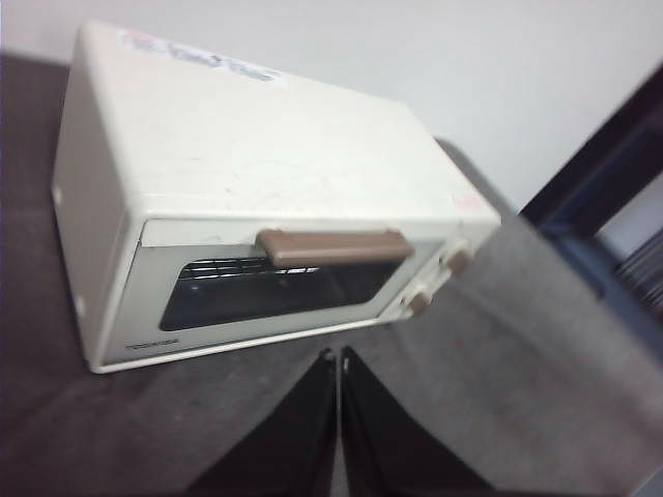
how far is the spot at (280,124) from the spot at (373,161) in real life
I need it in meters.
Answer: 0.092m
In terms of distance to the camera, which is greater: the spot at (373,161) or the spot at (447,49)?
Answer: the spot at (447,49)
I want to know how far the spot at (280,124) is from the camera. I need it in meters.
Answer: 0.393m
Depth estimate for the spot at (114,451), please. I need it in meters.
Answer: 0.359m
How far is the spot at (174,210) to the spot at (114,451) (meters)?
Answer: 0.212m
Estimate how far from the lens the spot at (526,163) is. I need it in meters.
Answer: 1.516m
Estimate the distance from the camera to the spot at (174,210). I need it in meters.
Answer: 0.271m
